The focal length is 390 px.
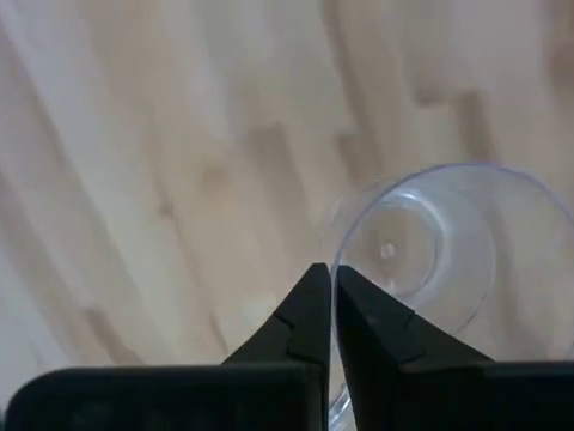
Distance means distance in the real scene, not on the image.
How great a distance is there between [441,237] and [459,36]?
134 mm

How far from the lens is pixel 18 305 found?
27.7 cm

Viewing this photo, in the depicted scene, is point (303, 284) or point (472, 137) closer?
point (303, 284)

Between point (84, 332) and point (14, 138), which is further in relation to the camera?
point (84, 332)

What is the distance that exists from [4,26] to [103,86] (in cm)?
6.1

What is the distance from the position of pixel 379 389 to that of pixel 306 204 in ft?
0.659

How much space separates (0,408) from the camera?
0.979ft

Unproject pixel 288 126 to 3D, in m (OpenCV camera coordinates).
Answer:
(0.001, -0.057, 0.252)

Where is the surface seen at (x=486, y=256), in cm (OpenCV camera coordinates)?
(14.8, 3.1, 28.3)

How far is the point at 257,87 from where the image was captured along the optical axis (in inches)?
9.62

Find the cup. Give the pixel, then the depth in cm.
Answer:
(462, 259), 28.2 cm

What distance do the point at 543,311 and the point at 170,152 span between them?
30.3cm

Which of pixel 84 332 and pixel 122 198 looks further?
pixel 84 332

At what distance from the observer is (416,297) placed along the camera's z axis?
0.946ft

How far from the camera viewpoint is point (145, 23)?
23.2 cm

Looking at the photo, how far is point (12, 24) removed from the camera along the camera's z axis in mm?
230

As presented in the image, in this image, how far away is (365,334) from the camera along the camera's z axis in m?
0.076

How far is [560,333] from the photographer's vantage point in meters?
0.303
